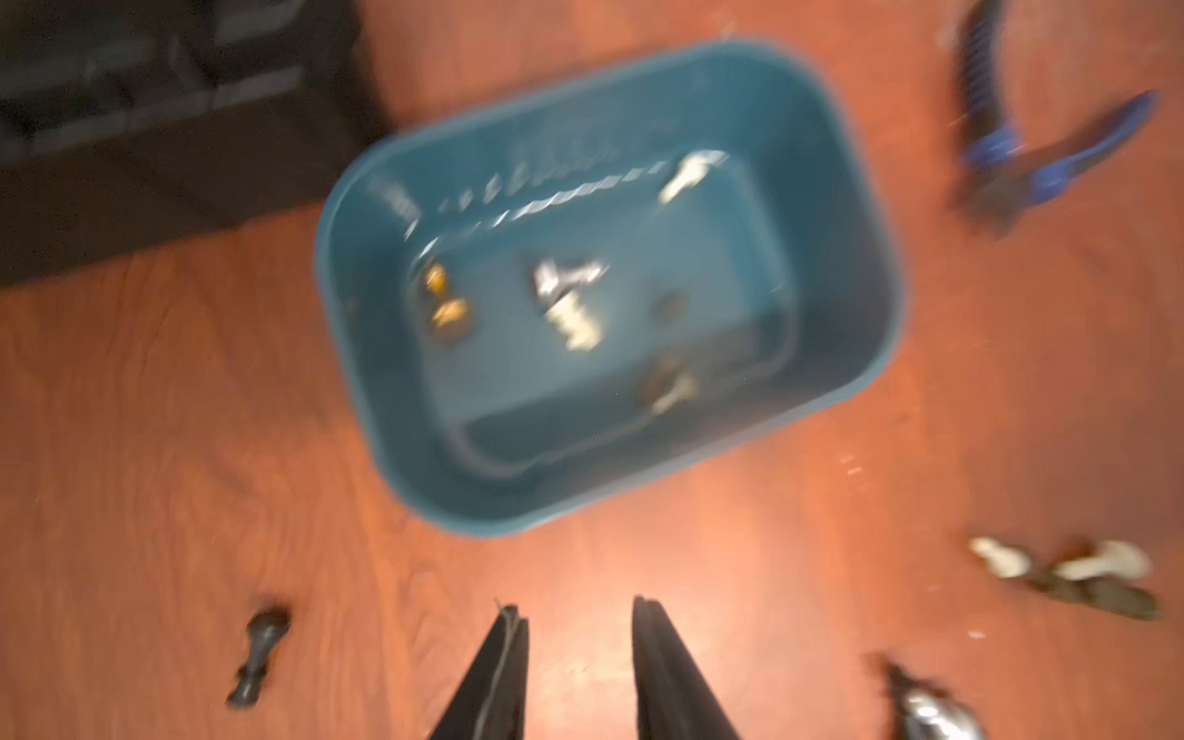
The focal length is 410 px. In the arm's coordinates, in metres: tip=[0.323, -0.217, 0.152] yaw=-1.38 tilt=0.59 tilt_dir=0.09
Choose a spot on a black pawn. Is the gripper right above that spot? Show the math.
Black pawn: at (269, 625)
Going straight down, the gripper lands at: (568, 500)
Gap right in the image ≈ -0.153 m
Gap up in the image ≈ -0.055 m
Image right, in the arm's axes = (cos(yaw), sin(yaw)) = (cos(-1.38), sin(-1.38)) = (0.190, -0.982)
Image up, in the arm's axes = (-sin(yaw), cos(yaw)) = (0.982, 0.190)
Move = gap right × image right + gap up × image up = -0.153 × (0.190, -0.982) + (-0.055) × (0.982, 0.190) = (-0.083, 0.140) m
Goal = tip + move = (0.323, -0.217) + (-0.083, 0.140) = (0.240, -0.077) m
Distance to move = √((-0.083)² + 0.140²) = 0.163 m
Lined up (within 0.02 m)? 0.163 ≥ 0.02, so no
